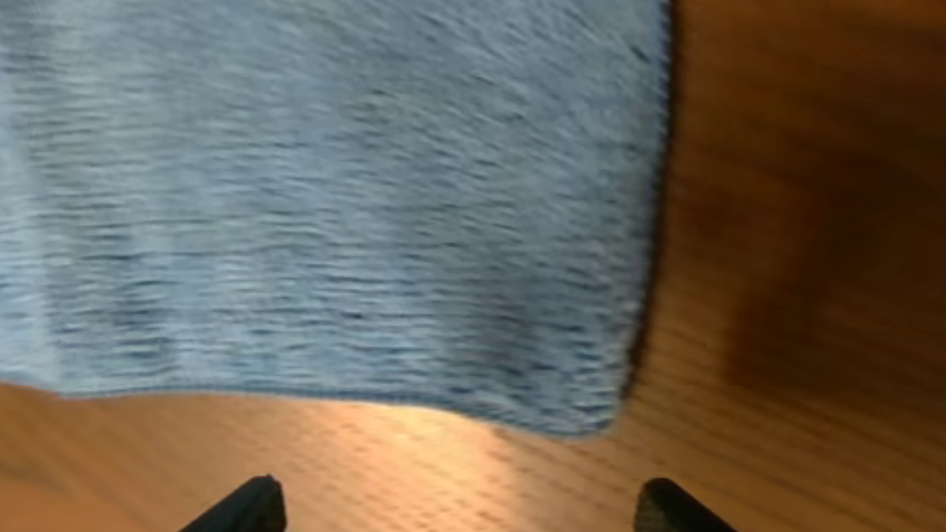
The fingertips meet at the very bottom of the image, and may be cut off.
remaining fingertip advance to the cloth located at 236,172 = 6.4 cm
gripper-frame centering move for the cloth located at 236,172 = Left 4.8 cm / up 3.9 cm
